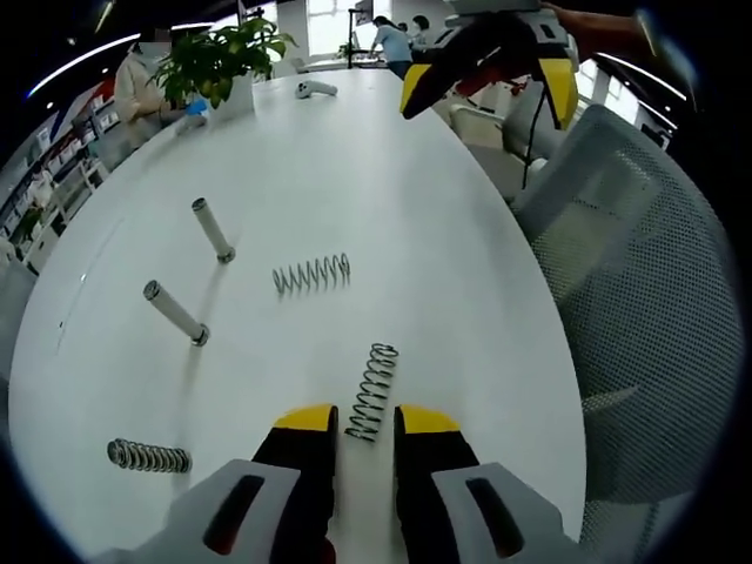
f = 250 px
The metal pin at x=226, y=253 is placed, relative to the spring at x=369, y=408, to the left in this shot.
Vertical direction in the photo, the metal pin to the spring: down.
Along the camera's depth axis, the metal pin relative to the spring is farther.
